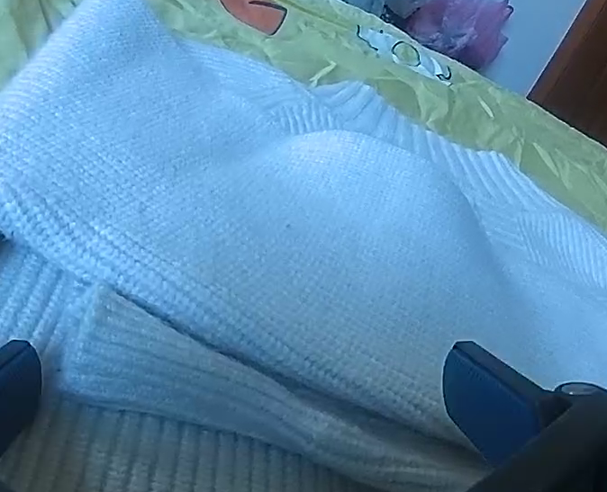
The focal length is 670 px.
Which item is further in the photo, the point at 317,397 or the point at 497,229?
the point at 497,229

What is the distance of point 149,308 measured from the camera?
163mm

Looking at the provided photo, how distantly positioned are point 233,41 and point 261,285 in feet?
0.824

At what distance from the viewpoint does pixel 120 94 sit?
0.758 ft

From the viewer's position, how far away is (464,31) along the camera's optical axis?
75.42 inches

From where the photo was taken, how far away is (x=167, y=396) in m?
0.155

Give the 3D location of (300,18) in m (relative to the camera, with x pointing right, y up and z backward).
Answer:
(-0.001, 0.177, -0.510)

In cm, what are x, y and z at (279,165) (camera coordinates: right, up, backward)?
(-0.9, 2.9, -24.6)

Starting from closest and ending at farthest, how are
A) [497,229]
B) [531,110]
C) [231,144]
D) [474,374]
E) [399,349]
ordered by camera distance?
[474,374] → [399,349] → [231,144] → [497,229] → [531,110]

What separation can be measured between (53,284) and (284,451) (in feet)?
0.233

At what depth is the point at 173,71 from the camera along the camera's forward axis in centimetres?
27.3

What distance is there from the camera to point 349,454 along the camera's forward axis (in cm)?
16.8

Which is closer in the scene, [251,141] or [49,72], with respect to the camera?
[49,72]

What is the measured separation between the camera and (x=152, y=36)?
280 millimetres

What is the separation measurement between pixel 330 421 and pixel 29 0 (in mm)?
236

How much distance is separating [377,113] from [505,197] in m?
0.093

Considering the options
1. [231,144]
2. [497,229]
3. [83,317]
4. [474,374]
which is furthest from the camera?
[497,229]

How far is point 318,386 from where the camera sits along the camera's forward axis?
0.172 meters

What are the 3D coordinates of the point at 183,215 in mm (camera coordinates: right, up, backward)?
(-34, 9, -192)

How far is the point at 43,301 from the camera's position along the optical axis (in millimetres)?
154

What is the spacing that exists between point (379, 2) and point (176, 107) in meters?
1.690

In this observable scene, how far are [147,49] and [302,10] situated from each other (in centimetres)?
30.2

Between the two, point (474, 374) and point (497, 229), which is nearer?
point (474, 374)
